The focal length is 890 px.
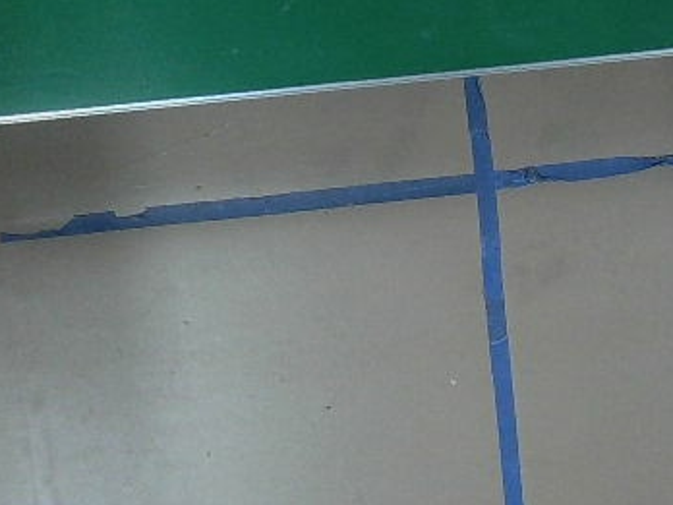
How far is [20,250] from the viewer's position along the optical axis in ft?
1.576

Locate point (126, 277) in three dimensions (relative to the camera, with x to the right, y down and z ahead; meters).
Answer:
(-0.109, 0.013, 0.479)

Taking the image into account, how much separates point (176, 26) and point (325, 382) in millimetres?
198

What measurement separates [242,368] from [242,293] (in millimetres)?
40

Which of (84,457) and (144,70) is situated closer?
(144,70)

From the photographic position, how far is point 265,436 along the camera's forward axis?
483 mm

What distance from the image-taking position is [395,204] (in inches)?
18.43

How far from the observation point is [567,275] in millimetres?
467

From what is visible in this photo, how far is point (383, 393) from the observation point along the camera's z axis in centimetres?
47.8

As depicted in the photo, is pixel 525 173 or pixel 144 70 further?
pixel 525 173

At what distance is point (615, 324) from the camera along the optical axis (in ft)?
1.534

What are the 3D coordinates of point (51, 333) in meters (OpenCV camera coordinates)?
(-0.148, 0.043, 0.484)

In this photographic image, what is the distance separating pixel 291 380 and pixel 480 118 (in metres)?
0.170

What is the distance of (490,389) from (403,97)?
0.530 ft

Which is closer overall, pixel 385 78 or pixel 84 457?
pixel 385 78

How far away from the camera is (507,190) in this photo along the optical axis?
46.4cm

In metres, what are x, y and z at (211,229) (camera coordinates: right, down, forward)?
(-0.064, -0.012, 0.474)

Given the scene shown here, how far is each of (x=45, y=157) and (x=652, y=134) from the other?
0.315 metres

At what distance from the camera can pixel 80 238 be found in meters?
0.478

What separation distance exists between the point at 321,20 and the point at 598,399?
0.810 ft

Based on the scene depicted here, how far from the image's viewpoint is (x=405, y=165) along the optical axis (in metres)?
0.466
